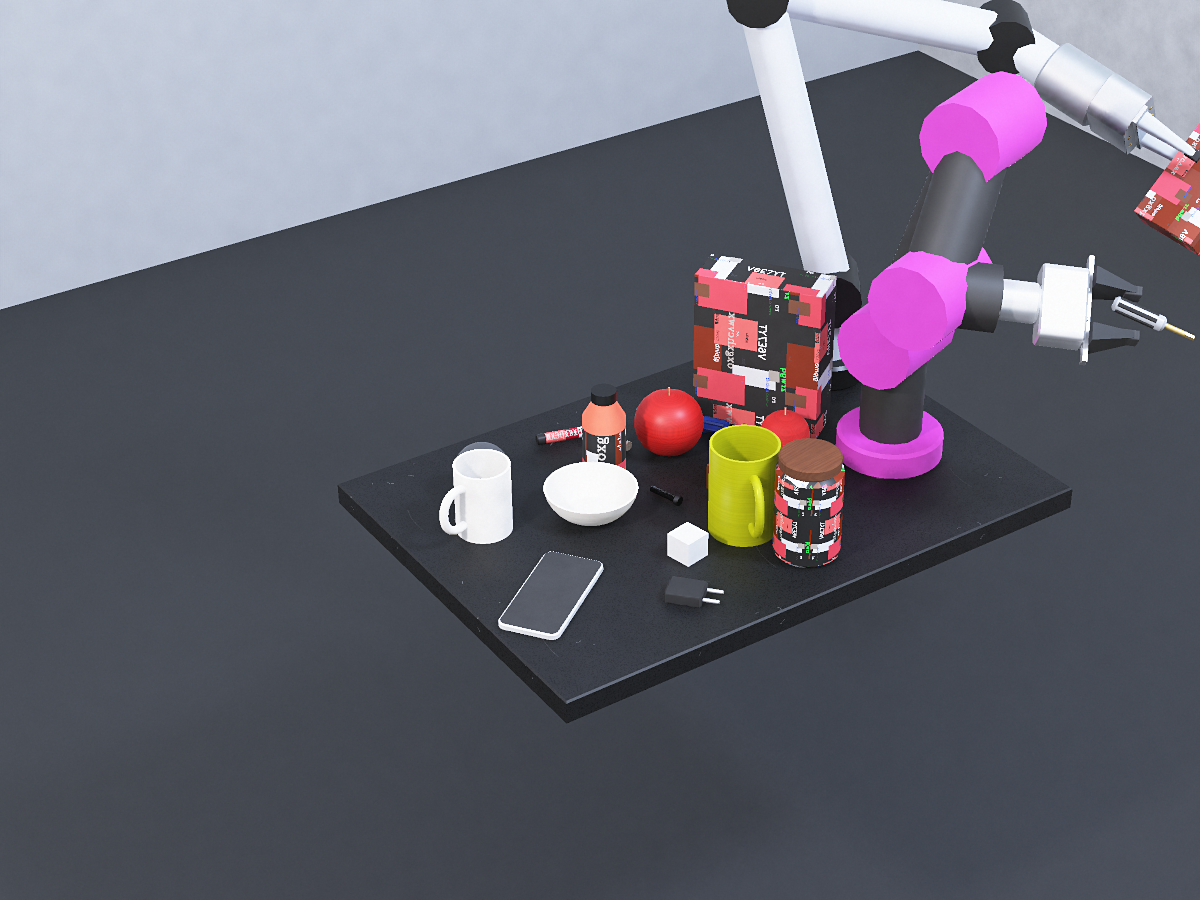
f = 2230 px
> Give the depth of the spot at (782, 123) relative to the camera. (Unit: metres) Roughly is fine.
2.6 m
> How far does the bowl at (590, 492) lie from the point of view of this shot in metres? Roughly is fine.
2.6 m
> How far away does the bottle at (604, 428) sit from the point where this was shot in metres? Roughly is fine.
2.6 m
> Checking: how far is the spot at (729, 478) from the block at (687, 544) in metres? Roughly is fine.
0.1 m
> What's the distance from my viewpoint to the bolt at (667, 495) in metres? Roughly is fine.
2.6 m
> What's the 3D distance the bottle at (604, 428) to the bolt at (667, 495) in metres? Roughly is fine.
0.1 m
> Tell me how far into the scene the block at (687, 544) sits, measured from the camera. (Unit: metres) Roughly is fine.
2.5 m
